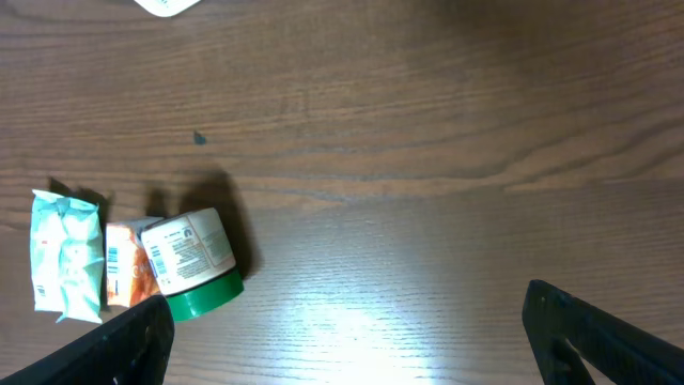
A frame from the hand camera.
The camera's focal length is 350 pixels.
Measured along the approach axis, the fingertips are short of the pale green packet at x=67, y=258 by 0.212 m.
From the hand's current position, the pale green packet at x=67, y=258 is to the left.
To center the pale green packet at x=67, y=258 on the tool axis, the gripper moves 0.274 m left and 0.134 m down.
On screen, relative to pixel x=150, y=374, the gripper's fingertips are higher.
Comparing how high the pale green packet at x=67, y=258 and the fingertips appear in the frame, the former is higher.
